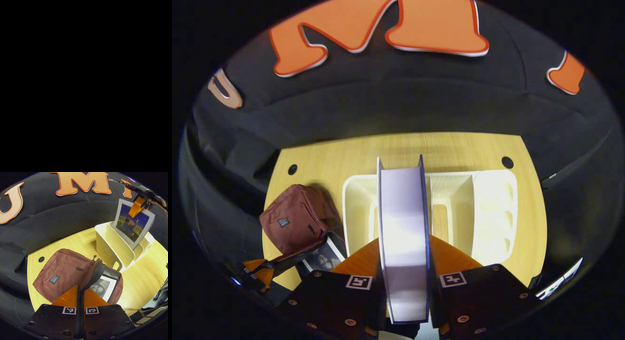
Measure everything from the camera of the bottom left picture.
Prompt: Checking: how far is the open maroon fabric schoolbag near x=66, y=274 from my camera right now?
Response: 0.265 m

Prompt: Check which of point x=68, y=310 and point x=82, y=295 is farther from the camera.
Response: point x=82, y=295

Prompt: Can you tell how far point x=55, y=241 is from the camera?
Response: 0.520 m

